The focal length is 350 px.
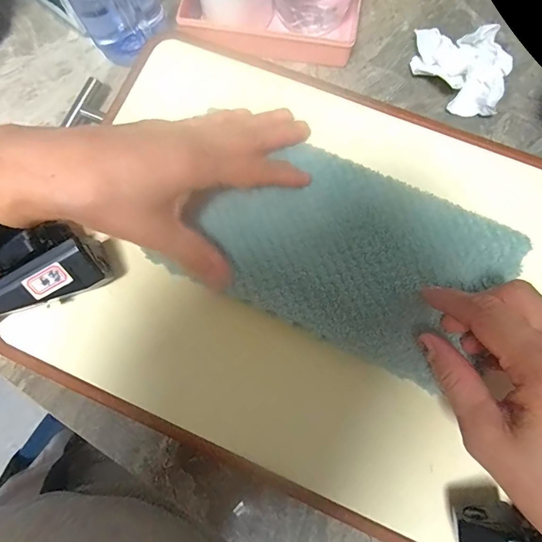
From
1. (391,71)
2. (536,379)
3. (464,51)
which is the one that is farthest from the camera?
(391,71)

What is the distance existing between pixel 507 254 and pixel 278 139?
0.165 meters

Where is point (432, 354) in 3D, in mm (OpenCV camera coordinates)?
(89, 46, 195)

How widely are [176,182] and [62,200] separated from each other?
0.056 meters

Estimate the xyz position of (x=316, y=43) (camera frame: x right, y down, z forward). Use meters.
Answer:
(0.036, -0.178, 0.277)

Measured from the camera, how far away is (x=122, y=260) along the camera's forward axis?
24.0 centimetres

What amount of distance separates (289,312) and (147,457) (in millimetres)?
133

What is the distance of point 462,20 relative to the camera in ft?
0.963

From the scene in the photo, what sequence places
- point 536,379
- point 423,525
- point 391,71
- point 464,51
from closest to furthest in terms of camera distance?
point 536,379
point 423,525
point 464,51
point 391,71

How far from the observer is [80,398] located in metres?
0.240

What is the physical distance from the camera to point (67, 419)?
0.236 m

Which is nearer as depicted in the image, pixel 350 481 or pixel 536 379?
pixel 536 379

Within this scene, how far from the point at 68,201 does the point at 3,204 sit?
31 millimetres

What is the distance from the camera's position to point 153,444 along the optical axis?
9.16 inches

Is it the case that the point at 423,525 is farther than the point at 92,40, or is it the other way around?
the point at 92,40

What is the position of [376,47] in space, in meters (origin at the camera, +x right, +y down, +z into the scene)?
(0.086, -0.184, 0.291)

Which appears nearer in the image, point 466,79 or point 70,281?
point 70,281

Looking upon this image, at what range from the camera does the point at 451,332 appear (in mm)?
222

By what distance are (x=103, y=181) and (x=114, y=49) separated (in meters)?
0.185

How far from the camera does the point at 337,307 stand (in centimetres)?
22.2

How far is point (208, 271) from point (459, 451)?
0.600 ft

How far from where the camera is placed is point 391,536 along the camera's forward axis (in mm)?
203

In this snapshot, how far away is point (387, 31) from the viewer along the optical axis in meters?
0.293
